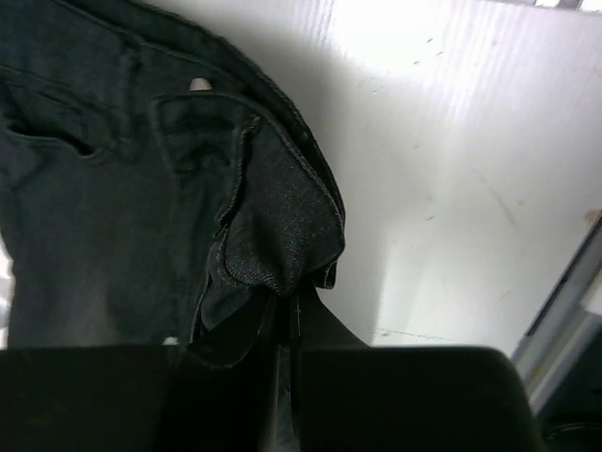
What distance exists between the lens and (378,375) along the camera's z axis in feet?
0.104

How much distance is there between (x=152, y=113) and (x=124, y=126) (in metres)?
0.030

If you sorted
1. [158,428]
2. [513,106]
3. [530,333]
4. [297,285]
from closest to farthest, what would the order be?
[158,428] < [297,285] < [513,106] < [530,333]

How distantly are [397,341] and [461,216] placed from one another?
0.114 m

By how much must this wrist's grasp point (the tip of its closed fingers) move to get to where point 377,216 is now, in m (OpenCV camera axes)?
(0.054, -0.027, 0.093)

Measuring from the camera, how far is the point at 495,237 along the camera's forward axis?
0.222 meters

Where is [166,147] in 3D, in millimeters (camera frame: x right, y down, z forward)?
(-91, -54, 249)

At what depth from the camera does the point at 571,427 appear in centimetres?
24.4

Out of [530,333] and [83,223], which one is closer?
[530,333]

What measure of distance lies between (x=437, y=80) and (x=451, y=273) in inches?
4.74

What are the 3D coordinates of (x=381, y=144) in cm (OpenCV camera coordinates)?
(4.7, -5.0, 22.1)

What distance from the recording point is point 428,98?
201 mm

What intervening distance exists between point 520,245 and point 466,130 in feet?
0.253

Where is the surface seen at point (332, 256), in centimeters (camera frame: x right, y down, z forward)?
(1.0, 0.9, 12.6)

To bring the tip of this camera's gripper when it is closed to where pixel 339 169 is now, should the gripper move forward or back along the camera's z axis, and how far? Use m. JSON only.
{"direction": "forward", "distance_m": 0.088}

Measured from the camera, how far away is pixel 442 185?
0.718ft

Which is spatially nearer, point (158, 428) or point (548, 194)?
point (158, 428)

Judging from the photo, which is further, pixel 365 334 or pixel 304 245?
pixel 365 334

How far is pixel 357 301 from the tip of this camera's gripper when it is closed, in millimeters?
143

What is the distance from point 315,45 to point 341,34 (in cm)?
1.6

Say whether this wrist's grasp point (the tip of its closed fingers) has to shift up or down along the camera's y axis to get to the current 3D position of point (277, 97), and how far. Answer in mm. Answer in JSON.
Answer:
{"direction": "up", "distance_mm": 90}

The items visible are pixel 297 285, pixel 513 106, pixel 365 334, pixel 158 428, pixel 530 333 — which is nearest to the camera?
pixel 158 428

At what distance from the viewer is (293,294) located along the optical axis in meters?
0.113

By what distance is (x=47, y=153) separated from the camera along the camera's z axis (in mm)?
282

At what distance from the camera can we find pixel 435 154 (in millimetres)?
213

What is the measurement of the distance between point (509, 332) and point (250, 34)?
25.3cm

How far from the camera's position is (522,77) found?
182 mm
